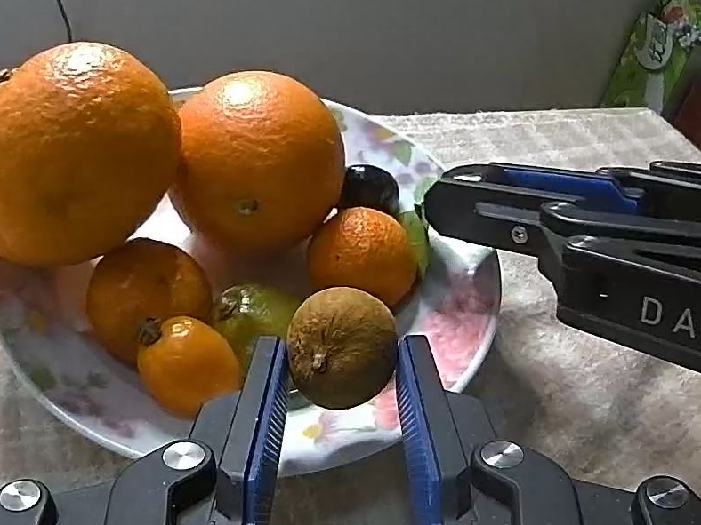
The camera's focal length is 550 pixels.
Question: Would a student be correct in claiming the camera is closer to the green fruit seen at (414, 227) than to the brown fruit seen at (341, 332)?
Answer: no

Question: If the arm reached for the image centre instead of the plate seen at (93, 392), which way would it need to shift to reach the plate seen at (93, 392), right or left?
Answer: left

